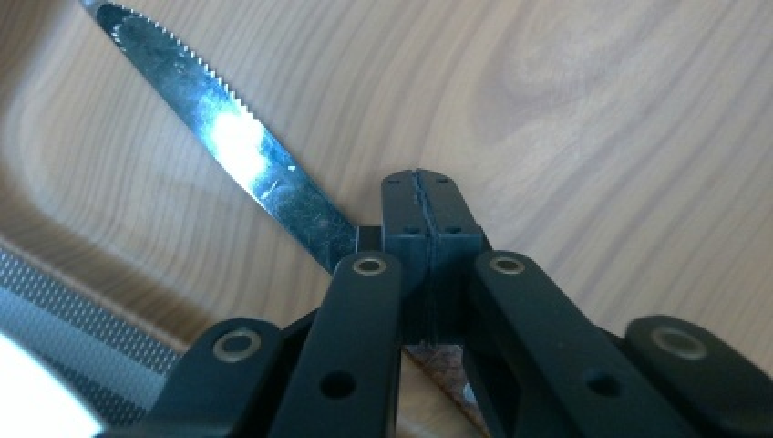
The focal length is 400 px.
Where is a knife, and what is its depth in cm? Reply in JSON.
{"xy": [237, 137], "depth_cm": 10.7}
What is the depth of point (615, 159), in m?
0.112
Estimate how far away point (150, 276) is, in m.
0.107
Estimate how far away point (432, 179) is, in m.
0.103
